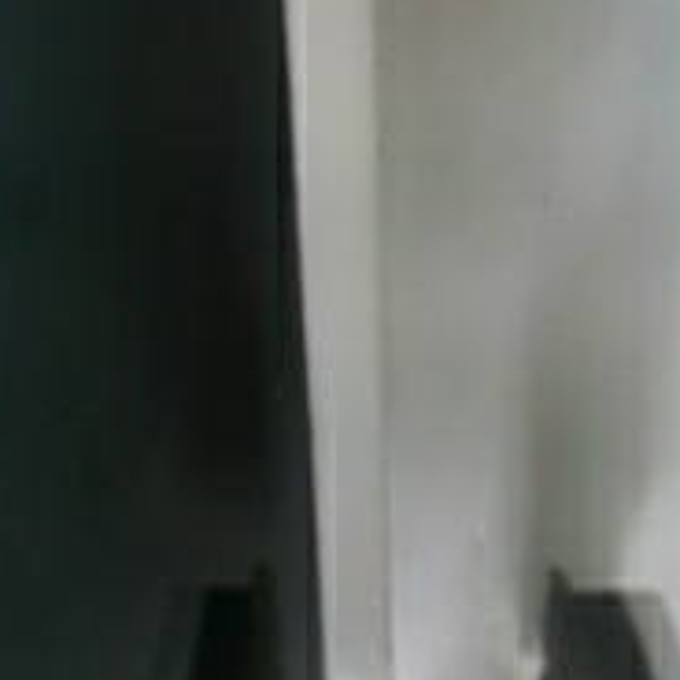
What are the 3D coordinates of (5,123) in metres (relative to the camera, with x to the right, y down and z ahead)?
(-0.046, -0.017, 0.083)

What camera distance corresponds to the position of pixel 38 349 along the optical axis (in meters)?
0.091

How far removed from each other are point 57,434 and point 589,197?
8.2 cm

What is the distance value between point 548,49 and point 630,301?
25 mm

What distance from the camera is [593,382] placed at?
8.7 centimetres

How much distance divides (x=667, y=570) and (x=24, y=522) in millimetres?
104

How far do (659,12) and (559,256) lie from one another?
0.022m

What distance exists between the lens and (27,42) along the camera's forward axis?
3.14 inches

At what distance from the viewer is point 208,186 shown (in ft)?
0.272

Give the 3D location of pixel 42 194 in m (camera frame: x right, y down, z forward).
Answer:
(-0.042, -0.012, 0.085)

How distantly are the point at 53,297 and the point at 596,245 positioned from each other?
7.9cm

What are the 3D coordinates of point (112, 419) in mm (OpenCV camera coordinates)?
(-35, 7, 93)

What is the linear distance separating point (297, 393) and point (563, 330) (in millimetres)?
40

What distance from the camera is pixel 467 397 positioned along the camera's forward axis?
7.9cm

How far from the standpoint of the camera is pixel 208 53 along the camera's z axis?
78mm

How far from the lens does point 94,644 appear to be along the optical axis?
0.103 meters

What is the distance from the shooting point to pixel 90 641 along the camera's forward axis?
0.103 m

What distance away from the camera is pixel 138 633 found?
0.334 ft
